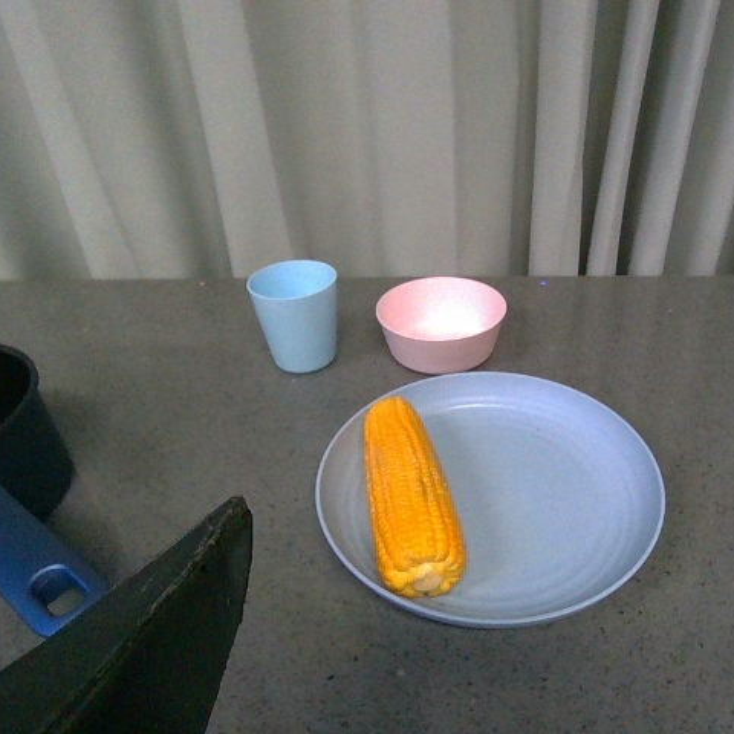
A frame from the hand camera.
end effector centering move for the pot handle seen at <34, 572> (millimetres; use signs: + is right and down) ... -189, 136
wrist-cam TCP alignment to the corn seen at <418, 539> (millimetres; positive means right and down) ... -27, 176
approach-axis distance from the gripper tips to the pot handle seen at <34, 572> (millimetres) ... 107
